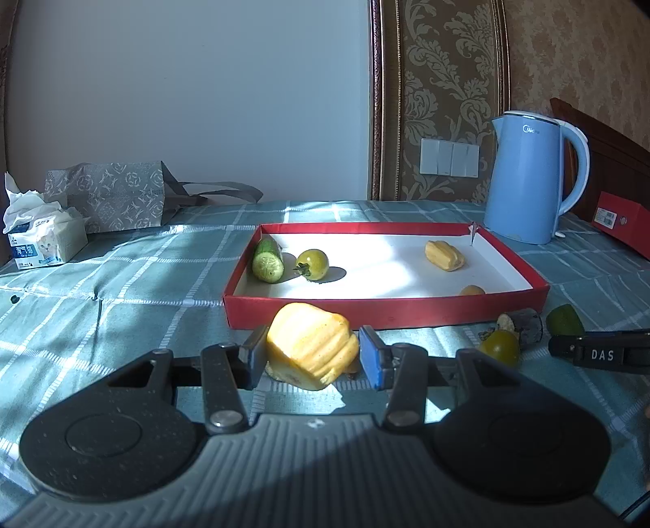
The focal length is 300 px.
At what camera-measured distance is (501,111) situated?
0.63m

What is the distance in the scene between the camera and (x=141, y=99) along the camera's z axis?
25.30 inches

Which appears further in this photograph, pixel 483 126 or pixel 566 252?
pixel 483 126

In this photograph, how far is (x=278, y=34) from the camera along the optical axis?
0.59 meters

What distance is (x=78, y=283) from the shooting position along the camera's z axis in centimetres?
31.3

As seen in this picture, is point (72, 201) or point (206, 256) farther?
point (72, 201)

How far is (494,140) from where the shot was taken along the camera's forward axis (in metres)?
0.68

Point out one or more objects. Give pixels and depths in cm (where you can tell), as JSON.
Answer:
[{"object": "green tomato", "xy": [313, 264], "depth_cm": 31.0}, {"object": "red tray", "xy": [386, 314], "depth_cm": 24.1}, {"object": "tissue pack", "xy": [42, 239]}, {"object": "small brown fruit", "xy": [471, 289]}]

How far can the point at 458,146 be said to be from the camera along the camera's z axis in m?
0.67

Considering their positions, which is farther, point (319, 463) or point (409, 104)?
point (409, 104)

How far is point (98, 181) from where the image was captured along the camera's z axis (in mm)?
441

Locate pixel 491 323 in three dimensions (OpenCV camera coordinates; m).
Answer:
(0.170, 0.064, 0.251)

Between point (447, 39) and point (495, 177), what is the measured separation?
1.345 feet

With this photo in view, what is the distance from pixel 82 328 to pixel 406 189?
0.71 m

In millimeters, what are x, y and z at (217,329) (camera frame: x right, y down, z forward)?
(-85, 63, 251)

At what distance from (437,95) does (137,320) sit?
0.76 metres

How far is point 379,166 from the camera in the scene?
2.232 feet

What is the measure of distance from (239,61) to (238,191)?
35.6 centimetres
